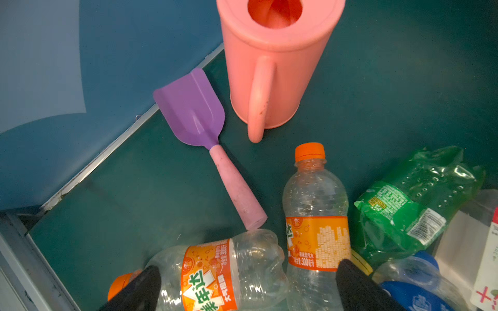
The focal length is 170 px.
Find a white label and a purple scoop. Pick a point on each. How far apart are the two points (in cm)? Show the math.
White label: pixel (431, 223), depth ≈ 16.2 cm
Purple scoop: pixel (187, 100), depth ≈ 22.7 cm
Offset across the image ≈ 28.1 cm
Depth offset = 22.7 - 16.2 = 6.5 cm
Total distance = √(offset across the image² + depth offset²) = √(28.1² + 6.5²) = 28.8 cm
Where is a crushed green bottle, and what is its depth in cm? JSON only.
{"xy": [405, 211], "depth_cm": 17.5}
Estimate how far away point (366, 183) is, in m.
0.216
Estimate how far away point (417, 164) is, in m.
0.181
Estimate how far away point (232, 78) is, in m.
0.185
